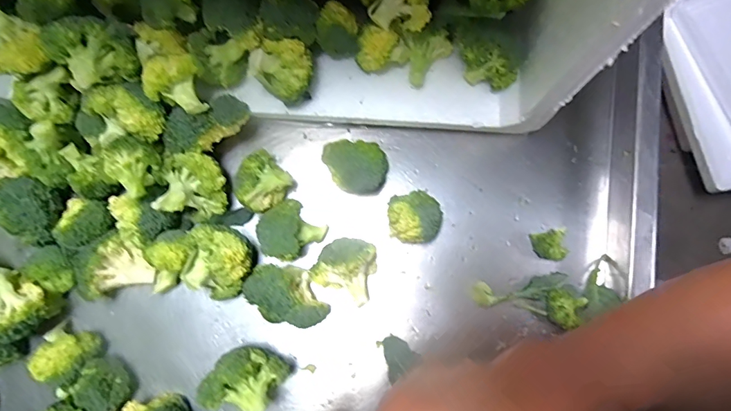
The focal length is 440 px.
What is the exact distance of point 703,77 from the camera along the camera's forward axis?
45.69 inches

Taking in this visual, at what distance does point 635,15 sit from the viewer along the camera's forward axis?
0.791 ft

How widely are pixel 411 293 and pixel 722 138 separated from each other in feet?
3.873

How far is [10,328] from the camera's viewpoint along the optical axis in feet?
1.200

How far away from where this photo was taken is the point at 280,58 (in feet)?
1.239

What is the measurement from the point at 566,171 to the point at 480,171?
9.0 centimetres

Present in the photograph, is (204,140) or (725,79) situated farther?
(725,79)

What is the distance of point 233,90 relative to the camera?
415 mm

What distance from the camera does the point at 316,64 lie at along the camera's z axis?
1.386 ft

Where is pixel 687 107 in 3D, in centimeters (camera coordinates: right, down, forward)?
(86.8, -26.4, 116.6)

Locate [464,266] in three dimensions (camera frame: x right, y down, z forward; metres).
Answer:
(0.094, 0.058, 0.418)

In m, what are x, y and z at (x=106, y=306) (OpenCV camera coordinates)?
(-0.248, 0.097, 0.422)

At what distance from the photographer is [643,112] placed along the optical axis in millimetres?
408

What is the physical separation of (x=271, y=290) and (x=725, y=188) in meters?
1.247

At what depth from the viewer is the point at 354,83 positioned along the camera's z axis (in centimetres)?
41.8

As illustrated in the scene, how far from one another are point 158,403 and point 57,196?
0.215 meters

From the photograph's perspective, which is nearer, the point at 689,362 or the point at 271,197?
the point at 689,362

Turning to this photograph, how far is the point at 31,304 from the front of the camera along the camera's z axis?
37.4 cm

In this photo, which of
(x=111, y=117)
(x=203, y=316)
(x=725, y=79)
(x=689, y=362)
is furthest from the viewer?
(x=725, y=79)

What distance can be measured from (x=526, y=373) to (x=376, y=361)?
0.598 ft

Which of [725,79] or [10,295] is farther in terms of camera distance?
[725,79]

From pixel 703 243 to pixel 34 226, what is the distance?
4.710 feet

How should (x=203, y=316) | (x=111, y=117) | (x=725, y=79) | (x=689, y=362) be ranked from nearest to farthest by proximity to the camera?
(x=689, y=362), (x=111, y=117), (x=203, y=316), (x=725, y=79)
